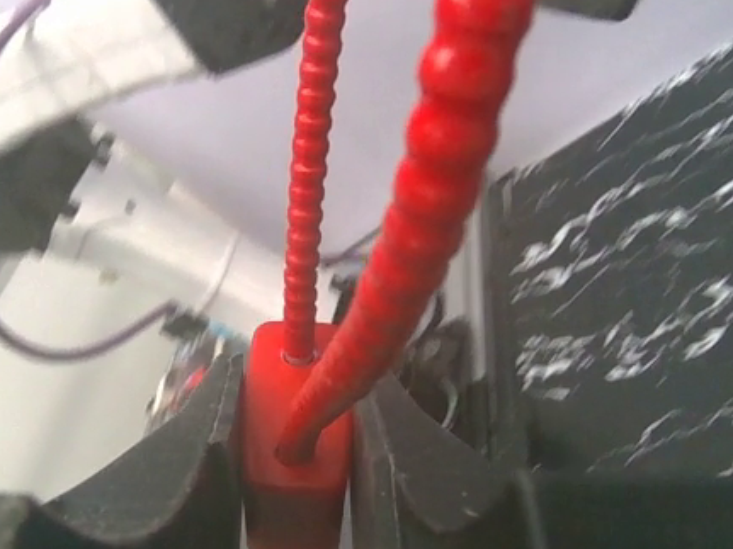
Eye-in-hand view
If I'm looking through this camera, how far away is the spot at pixel (545, 272) (mm)?
624 mm

what is the distance from camera to the spot at pixel (373, 172) minus the distance to the spot at pixel (306, 526)
Give it in mm.
713 mm

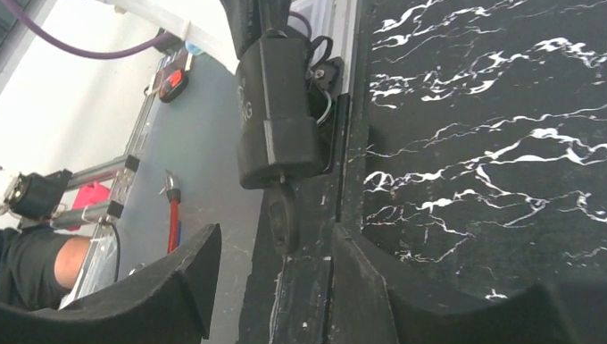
If I'm looking through this camera, how far away is the spot at pixel (99, 69) (mm)?
1636 mm

what is the distance from camera to the spot at pixel (179, 229) minus the distance to the spot at pixel (434, 4)
Give it in mm.
86 mm

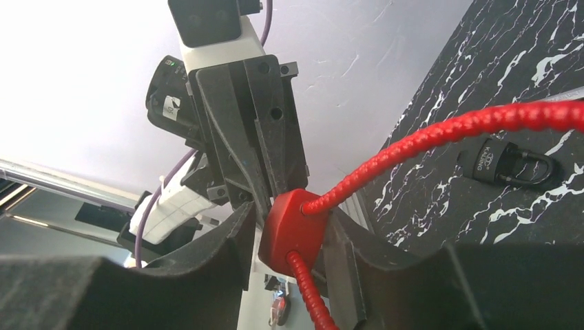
If I'm looking through this camera, how far away is the spot at pixel (425, 50) (mm)?
655 mm

what is the distance from camera to the spot at pixel (403, 64) minus the distance to the spot at pixel (394, 199)
Give it in mm.
89 mm

